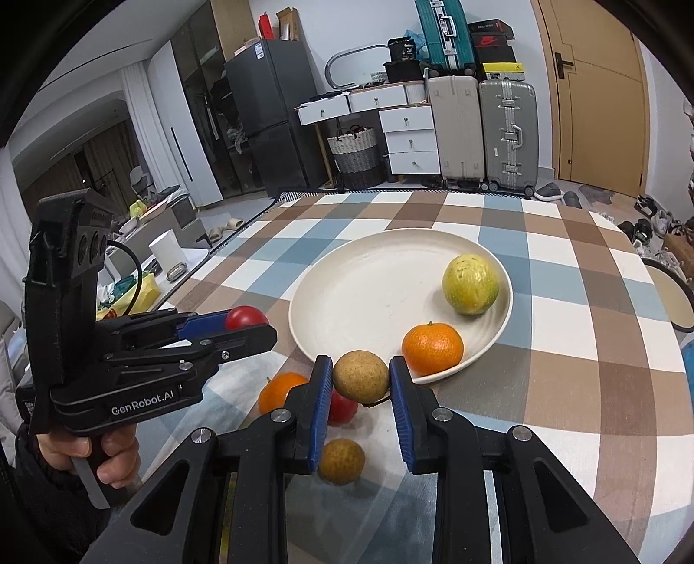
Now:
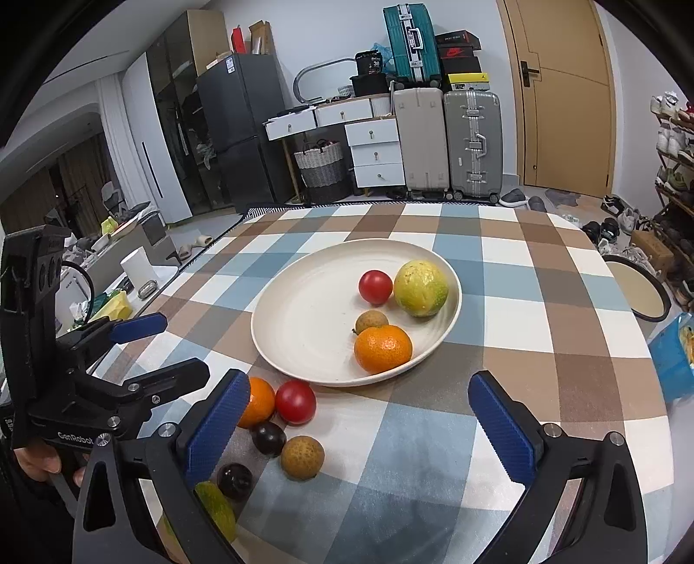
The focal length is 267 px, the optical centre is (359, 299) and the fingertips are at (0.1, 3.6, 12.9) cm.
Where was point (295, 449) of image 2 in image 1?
[335, 453]
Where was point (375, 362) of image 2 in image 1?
[427, 363]
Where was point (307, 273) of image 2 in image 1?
[348, 261]
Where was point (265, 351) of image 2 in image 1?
[303, 343]
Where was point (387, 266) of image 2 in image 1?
[434, 258]
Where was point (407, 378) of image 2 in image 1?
[453, 380]
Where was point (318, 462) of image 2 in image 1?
[358, 468]
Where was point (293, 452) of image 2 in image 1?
[333, 456]
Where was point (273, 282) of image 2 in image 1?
[312, 269]
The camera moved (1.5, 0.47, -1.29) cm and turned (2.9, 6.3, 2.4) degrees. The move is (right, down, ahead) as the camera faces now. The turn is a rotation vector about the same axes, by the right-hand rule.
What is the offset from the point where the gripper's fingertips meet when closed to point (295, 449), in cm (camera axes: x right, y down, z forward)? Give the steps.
In image 1: (335, 453)
Lens distortion: large, but it mostly cancels out here
Without the rotation = (335, 453) rotated by (-2.9, -6.3, -2.4) degrees = (311, 476)
Shift in y = 476 - 449 = 27 px
Pixels from centre = 476 - 299 = 177 px
Depth = (focal length * move down - pixels from centre * move ahead) / shift = (267 * 0.47 - 177 * (-1.29)) / 27 = (125.49 - (-228.33)) / 27 = 353.82 / 27 = 13.1 cm
Right of the camera: about -3.6 cm
Down from the camera: about 8.5 cm
From the fingertips = (right, down, depth) - fingertips = (-3.6, 8.5, 13.1) - (0.1, 3.6, 12.9) = (-3.7, 4.9, 0.2) cm
Is that point where the fingertips would close? no
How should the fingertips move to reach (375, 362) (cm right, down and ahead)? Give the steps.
In image 1: (427, 363)
Lens distortion: small
Without the rotation = (427, 363) rotated by (-2.9, -6.3, -2.4) degrees = (400, 374)
Shift in x = 400 - 375 = 25 px
Pixels from centre = 400 - 359 = 41 px
Depth = (focal length * move right - pixels from centre * move ahead) / shift = (267 * 1.5 - 41 * (-1.29)) / 25 = (400.5 - (-52.89)) / 25 = 453.39 / 25 = 18.1 cm
Right of the camera = (x - centre x) * depth / focal length = (375 - 359) * 18.1 / 267 = 1.1 cm
Down from the camera = (y - centre y) * depth / focal length = (362 - 299) * 18.1 / 267 = 4.3 cm
From the fingertips = (right, down, depth) - fingertips = (1.1, 4.3, 18.1) - (0.1, 3.6, 12.9) = (1.0, 0.7, 5.2) cm
Is that point where the fingertips would close? no
